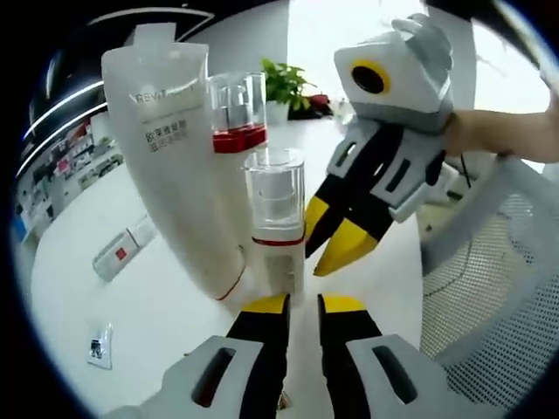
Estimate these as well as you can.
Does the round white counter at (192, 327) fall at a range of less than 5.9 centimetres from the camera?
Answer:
No
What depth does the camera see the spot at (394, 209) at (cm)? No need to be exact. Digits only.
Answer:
10
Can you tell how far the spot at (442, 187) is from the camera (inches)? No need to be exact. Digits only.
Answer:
43
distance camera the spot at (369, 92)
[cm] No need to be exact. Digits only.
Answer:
10
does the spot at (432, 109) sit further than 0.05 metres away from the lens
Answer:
Yes
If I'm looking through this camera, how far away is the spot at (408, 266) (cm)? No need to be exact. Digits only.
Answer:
17
